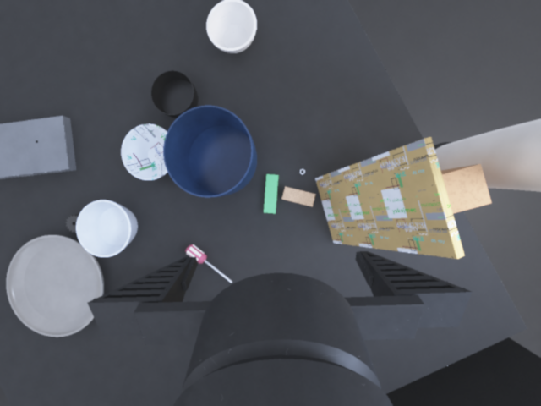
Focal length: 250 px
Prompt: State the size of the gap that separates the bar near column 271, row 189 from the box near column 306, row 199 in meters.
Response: 0.010 metres

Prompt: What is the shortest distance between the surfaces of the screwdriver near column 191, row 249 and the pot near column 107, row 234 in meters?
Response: 0.103 metres

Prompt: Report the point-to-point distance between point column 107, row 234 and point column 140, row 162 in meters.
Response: 0.164 metres

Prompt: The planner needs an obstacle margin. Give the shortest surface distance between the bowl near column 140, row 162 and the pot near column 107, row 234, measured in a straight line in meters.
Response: 0.061 metres

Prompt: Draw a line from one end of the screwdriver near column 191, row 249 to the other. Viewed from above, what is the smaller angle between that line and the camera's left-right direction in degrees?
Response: 37°

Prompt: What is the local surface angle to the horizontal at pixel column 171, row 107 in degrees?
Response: 0°

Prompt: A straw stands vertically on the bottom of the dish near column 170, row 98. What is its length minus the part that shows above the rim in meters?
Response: 0.029 metres

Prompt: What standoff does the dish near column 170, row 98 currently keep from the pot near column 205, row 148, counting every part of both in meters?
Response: 0.035 metres

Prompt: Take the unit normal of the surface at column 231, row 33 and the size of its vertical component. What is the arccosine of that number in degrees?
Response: 0°

